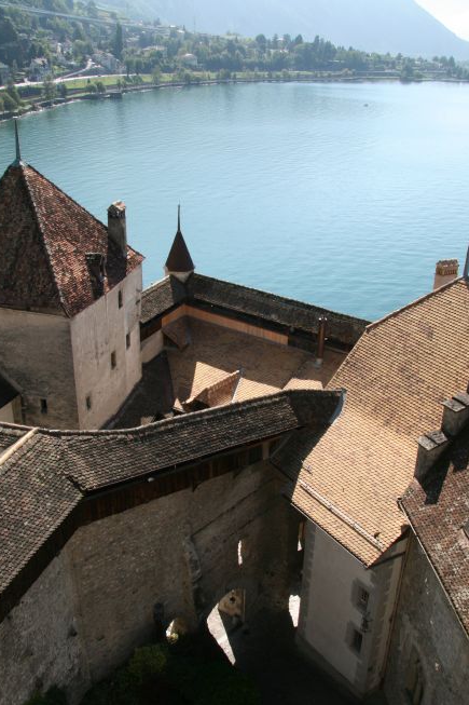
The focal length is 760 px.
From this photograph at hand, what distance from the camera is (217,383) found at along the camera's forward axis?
106ft

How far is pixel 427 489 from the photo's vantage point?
71.5 ft

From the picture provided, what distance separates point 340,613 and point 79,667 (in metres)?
8.74

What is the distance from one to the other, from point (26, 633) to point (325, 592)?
1055cm

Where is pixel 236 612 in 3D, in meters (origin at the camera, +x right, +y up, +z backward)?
(0.08, -10.26, -29.49)

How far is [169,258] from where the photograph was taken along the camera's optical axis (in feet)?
129

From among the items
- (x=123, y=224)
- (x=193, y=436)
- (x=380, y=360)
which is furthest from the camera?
(x=123, y=224)

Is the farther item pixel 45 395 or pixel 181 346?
pixel 181 346

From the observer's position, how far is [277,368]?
34.6 metres

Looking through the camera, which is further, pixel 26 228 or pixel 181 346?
pixel 181 346

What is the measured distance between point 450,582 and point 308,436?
8970 mm

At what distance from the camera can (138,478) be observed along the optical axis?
861 inches

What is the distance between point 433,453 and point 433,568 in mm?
3959

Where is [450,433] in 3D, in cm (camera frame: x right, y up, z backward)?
(643, -241, -2242)

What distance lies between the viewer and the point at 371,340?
1125 inches

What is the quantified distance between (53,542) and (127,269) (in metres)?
15.6

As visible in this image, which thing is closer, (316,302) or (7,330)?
(7,330)

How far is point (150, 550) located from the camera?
919 inches

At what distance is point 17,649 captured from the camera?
19.1 meters

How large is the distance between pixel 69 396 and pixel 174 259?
12.0 metres

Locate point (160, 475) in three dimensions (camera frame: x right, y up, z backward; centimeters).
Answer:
(-221, -365, -2231)

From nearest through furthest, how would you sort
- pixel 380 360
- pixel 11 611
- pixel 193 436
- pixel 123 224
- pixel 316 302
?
1. pixel 11 611
2. pixel 193 436
3. pixel 380 360
4. pixel 123 224
5. pixel 316 302

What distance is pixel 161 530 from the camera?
76.9 ft
